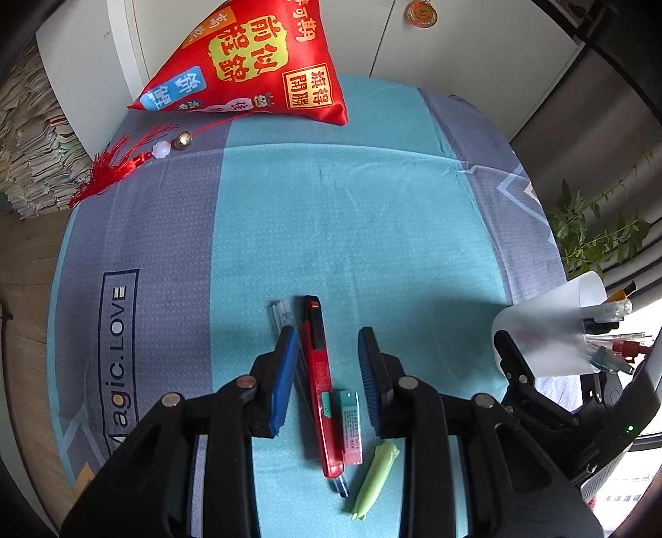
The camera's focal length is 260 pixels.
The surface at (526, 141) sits 58.3 centimeters from the camera.
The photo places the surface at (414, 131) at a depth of 25.2 centimeters.
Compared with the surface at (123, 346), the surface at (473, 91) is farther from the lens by 33.1 centimeters.
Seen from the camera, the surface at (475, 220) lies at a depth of 22.1 centimeters.
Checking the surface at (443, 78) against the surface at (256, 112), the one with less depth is the surface at (256, 112).
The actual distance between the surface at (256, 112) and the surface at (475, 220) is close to 25.2 centimeters.
